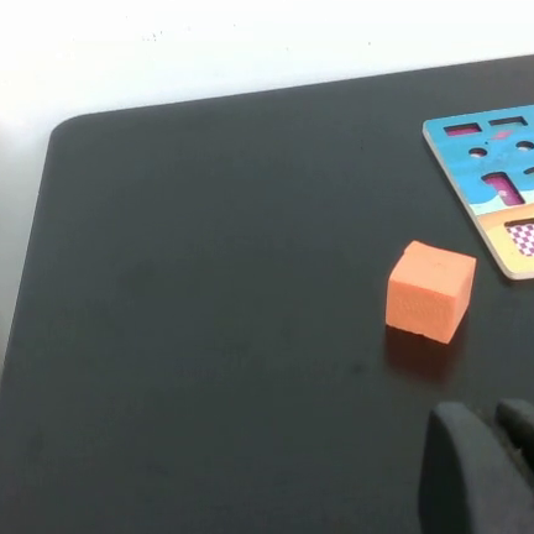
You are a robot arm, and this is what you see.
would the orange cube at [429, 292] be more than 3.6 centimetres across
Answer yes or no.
yes
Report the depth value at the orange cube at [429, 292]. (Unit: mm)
411 millimetres
